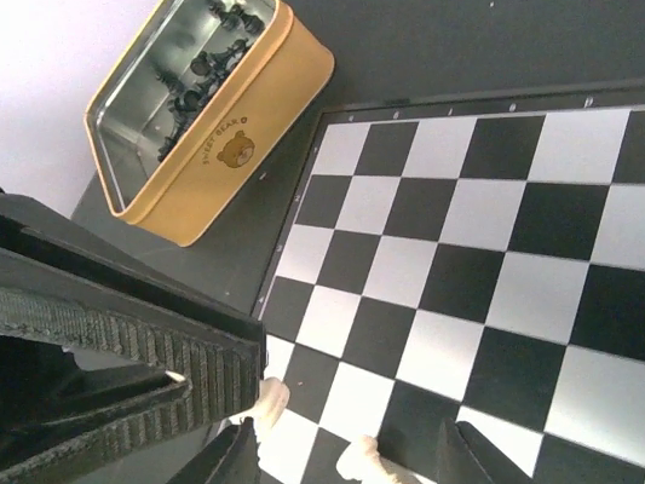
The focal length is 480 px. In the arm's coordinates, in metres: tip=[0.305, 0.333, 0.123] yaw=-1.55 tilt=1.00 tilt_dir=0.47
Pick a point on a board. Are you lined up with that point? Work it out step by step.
Board: at (501, 263)
Spot straight below the gripper: (501, 463)
Offset right in the image ≈ 0.011 m
Offset up in the image ≈ 0.077 m
Image right, in the arm's axes = (cos(yaw), sin(yaw)) = (cos(-1.55), sin(-1.55)) = (0.021, -1.000)
Image up, in the arm's axes = (-sin(yaw), cos(yaw)) = (1.000, 0.021)
Move = offset right × image right + offset up × image up = 0.011 × (0.021, -1.000) + 0.077 × (1.000, 0.021) = (0.077, -0.009) m
Target = tip + move = (0.305, 0.333) + (0.077, -0.009) = (0.382, 0.324) m
Distance to move = √(0.077² + (-0.009)²) = 0.078 m
Lined up (within 0.02 m)? 0.078 ≥ 0.02, so no
